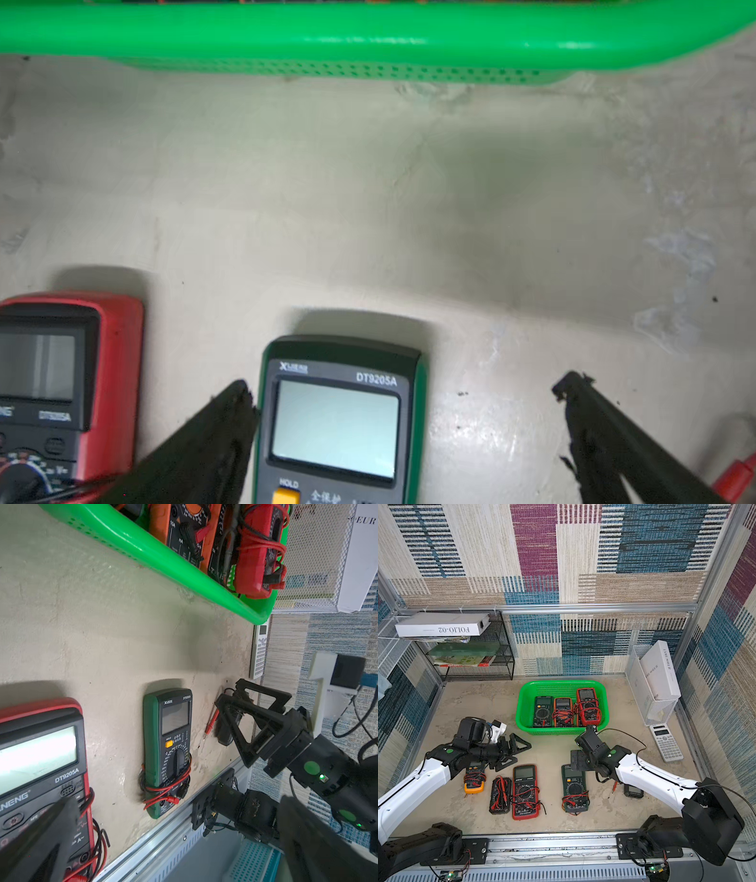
How far ahead of the fingertips is the green multimeter at 338,429, measured along the gripper's pointing direction? Tell me briefly.
3.4 centimeters forward.
side-to-side offset of the green multimeter at 338,429 from fingertips
Tell me briefly.
It comes to 3.5 centimeters to the left.
